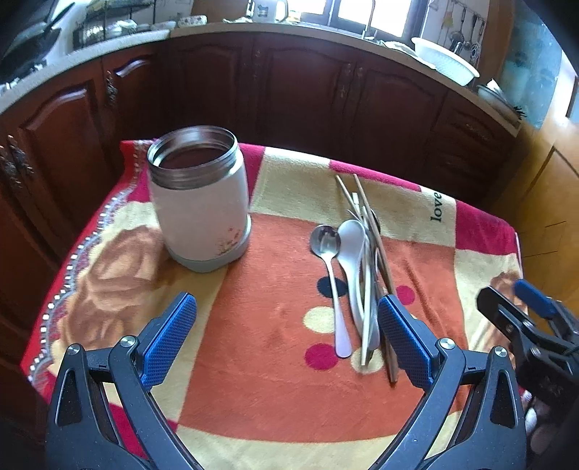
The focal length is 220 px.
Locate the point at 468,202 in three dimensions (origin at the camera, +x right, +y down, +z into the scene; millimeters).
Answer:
(1064, -202, 979)

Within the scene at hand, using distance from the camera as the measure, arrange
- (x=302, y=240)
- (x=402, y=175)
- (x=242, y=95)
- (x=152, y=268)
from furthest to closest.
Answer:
(x=402, y=175)
(x=242, y=95)
(x=302, y=240)
(x=152, y=268)

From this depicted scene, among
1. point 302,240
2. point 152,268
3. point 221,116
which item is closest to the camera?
point 152,268

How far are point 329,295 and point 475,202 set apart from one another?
4.336 feet

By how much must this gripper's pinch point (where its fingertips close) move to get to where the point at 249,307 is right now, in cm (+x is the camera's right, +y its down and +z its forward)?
(-3.8, 3.8, 9.0)

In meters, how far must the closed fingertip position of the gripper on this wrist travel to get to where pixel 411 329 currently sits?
0.07

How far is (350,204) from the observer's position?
0.973ft

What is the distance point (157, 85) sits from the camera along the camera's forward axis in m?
0.71

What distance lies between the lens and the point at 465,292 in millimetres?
265

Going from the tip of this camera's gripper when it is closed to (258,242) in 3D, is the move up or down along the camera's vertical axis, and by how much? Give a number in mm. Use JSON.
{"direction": "up", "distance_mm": 27}

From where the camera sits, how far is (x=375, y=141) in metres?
0.89

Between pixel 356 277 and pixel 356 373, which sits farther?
pixel 356 277

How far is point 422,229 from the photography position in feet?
1.00

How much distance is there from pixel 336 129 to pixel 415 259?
0.78 m

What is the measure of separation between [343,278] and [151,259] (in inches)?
9.21

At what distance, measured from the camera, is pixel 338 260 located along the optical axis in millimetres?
272

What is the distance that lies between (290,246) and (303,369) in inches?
5.81

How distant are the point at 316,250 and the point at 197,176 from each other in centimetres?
17.1

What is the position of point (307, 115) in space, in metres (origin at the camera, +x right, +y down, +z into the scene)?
(0.089, -0.523, 0.857)

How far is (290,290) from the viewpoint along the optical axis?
0.24 meters

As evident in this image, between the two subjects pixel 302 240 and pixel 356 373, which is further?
pixel 302 240

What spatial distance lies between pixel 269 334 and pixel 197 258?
10.6 cm

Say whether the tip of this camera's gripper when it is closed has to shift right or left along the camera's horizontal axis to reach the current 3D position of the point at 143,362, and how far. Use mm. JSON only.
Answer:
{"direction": "left", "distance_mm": 52}

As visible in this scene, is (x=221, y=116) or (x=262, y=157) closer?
(x=262, y=157)

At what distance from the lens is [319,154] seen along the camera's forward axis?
1000 millimetres

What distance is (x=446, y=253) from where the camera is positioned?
298 mm

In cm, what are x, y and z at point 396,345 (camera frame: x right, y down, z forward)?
(5.0, 5.0, 8.5)
